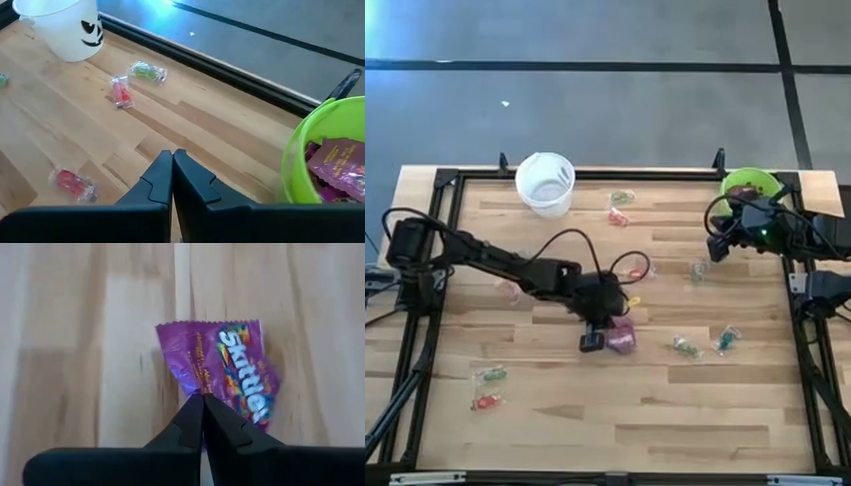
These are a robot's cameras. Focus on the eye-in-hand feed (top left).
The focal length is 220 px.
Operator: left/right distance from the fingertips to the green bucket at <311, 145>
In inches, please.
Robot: right by 6.2
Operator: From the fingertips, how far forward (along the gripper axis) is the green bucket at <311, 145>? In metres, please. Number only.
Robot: 0.111
